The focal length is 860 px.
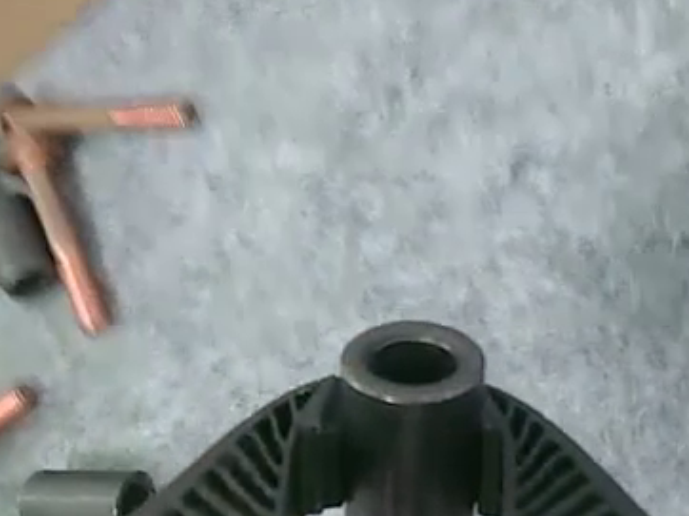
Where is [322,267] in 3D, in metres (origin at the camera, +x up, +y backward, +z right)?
(-0.003, -0.261, -0.006)

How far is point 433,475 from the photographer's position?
0.116 m

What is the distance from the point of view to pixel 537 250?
0.234 metres

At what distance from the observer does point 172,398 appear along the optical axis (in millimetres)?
268

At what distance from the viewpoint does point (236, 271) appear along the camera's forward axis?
27.3 cm

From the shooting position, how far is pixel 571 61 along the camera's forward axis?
24.7 cm

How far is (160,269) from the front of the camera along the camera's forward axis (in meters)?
0.284

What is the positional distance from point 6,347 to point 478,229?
16.2 centimetres

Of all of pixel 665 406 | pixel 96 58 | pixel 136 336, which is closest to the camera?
pixel 665 406

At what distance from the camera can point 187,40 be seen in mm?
310

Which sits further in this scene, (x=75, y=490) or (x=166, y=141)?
(x=166, y=141)

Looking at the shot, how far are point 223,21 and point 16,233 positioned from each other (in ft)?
0.321

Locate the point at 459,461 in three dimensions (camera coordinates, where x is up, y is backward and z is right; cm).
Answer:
(-2.8, -11.7, 1.6)

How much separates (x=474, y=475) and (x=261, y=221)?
16.6 cm

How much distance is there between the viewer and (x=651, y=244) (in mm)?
222

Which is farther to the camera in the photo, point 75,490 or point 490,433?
point 75,490

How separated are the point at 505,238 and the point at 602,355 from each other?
1.71 inches

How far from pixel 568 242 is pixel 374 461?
0.132 m

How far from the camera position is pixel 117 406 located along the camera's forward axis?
275mm

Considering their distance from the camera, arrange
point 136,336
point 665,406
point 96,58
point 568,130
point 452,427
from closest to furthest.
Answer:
point 452,427
point 665,406
point 568,130
point 136,336
point 96,58

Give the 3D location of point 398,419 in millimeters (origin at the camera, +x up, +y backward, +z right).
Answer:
(-21, -112, 7)

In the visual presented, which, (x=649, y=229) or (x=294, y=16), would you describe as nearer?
(x=649, y=229)

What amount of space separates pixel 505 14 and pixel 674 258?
3.71 inches
